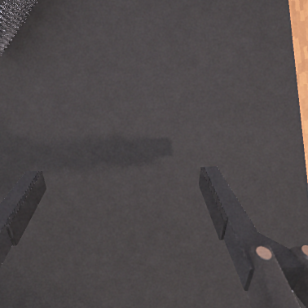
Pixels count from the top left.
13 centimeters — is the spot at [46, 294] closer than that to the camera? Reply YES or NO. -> NO
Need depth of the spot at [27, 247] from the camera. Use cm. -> 17.6 centimeters
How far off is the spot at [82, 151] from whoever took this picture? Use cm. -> 16.3 centimeters
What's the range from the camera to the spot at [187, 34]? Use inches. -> 5.8 inches
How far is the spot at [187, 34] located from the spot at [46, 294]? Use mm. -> 218 millimeters
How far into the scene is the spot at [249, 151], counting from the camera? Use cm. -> 16.2 centimeters
